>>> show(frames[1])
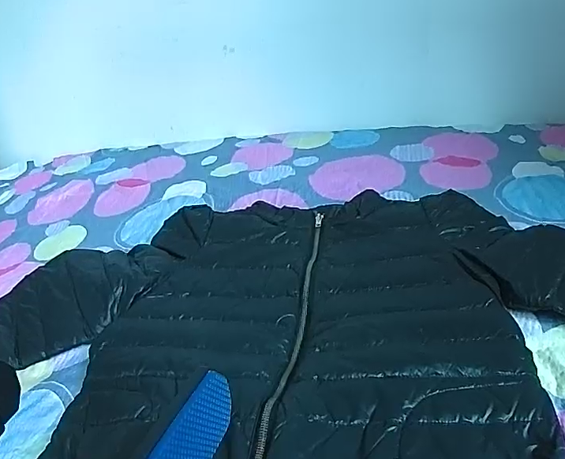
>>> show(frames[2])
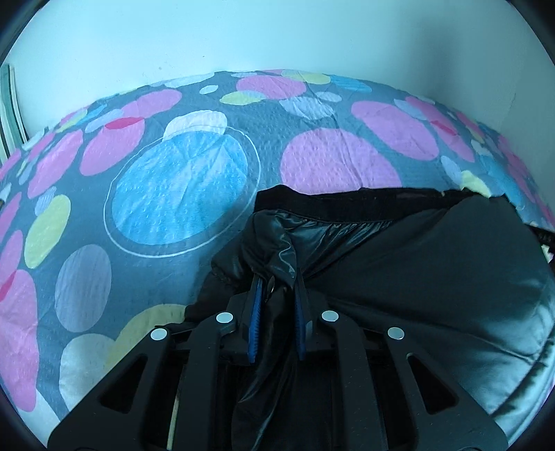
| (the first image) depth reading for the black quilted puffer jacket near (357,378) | 36.4cm |
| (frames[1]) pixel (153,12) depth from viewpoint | 96.0cm |
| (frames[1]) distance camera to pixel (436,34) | 85.6cm |
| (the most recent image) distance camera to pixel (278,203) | 14.8cm |
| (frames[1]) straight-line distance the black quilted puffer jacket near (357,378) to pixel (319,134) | 68.1cm |
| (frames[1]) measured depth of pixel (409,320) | 42.0cm |
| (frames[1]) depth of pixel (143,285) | 53.9cm |
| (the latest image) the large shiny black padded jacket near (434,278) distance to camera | 13.0cm |
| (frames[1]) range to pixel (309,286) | 51.1cm |
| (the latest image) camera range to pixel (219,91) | 29.6cm |
